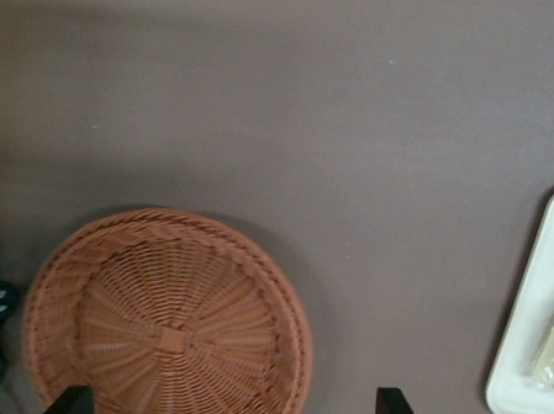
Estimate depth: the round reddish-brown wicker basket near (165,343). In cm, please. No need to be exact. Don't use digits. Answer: Fifty-one centimetres
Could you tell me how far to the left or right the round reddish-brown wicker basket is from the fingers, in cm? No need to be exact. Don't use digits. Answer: Left ten centimetres
